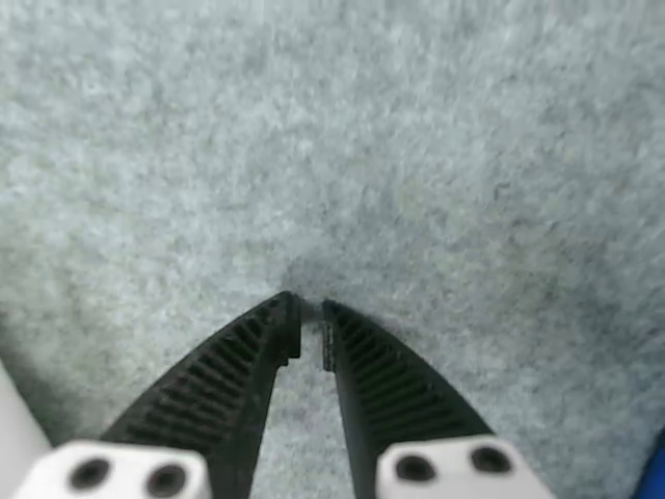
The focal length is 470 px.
[request] How far into the scene is pixel column 18, row 453, counting from the camera in centimeters? Leave out the unit.
[reply] 12.2
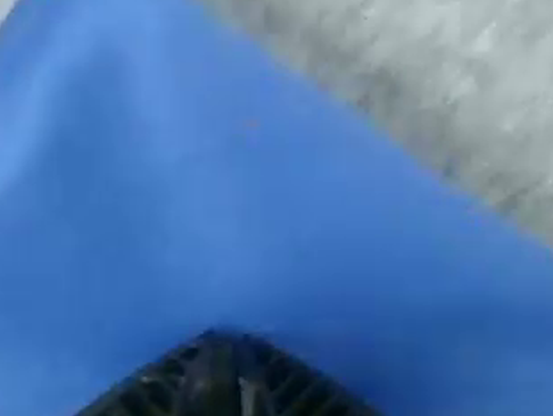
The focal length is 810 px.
[request] How far into the scene is pixel column 34, row 334, counting from the camera in centimeters? Leave out the unit.
[reply] 13.7
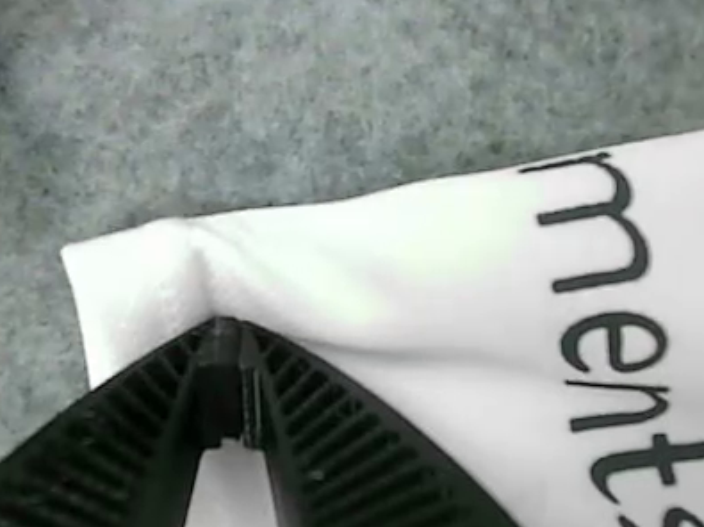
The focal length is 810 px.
[request] How far into the scene is pixel column 594, row 24, counting from the camera in centimeters? Leave out the unit.
[reply] 12.0
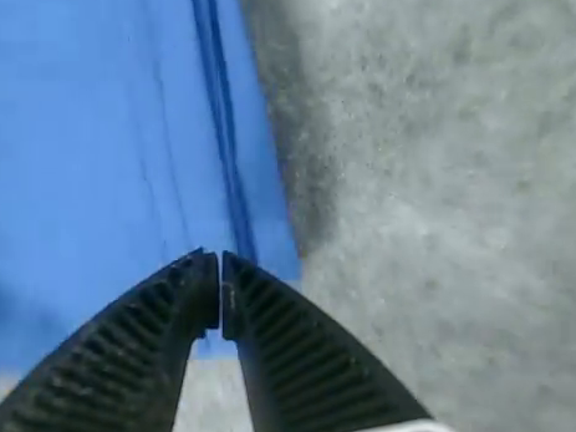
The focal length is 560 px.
[request] How far into the scene is pixel column 437, row 366, counting from the camera in centimeters? Leave out the unit.
[reply] 18.5
